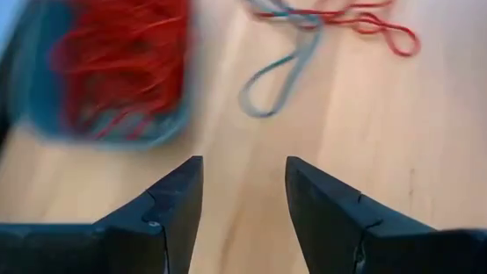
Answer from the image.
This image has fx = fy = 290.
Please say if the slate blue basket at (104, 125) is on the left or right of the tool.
Left.
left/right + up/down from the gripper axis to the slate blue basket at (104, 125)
Left by 9.7cm, down by 2.1cm.
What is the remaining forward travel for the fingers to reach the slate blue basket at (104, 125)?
About 10.0cm.
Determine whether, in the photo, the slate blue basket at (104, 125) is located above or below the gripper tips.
Above.
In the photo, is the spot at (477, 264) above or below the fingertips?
Below.
